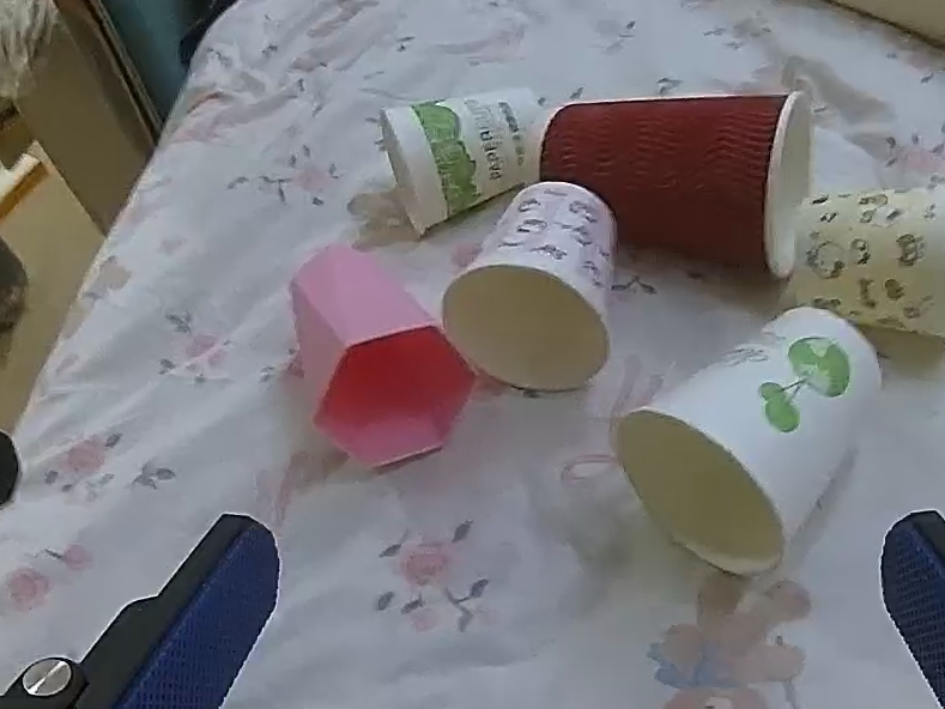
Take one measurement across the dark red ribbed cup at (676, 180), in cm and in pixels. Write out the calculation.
Physical span: about 7.1 cm
Edges: (676, 97), (676, 252)
Span in pixels = 252 - 97 = 155 px
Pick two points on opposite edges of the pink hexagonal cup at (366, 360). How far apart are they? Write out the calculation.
Physical span: about 5.8 cm
Edges: (315, 412), (421, 306)
Span in pixels = sqrt((421 - 315)^2 + (412 - 306)^2) = 150 px
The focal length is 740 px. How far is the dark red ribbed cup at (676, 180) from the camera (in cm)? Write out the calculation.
Depth = focal length * physical span / span in pixels = 740 * 7.1 / 155 = 33.9 cm
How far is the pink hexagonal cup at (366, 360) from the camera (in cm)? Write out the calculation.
Depth = focal length * physical span / span in pixels = 740 * 5.8 / 150 = 28.6 cm
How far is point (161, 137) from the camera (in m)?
0.587
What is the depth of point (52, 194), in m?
1.530
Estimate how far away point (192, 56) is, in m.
0.597
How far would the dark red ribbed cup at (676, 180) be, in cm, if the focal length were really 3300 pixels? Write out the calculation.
Depth = focal length * physical span / span in pixels = 3300 * 7.1 / 155 = 151.2 cm
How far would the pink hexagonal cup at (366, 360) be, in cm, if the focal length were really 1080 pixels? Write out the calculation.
Depth = focal length * physical span / span in pixels = 1080 * 5.8 / 150 = 41.8 cm
